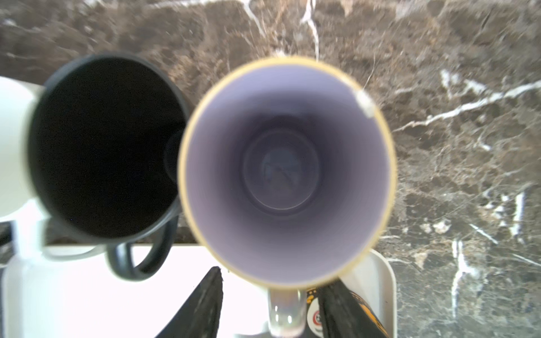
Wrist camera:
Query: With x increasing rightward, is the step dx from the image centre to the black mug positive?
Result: no
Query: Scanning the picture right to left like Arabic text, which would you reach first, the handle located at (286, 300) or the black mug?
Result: the handle
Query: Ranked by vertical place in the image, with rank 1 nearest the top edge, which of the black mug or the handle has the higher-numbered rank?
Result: the handle
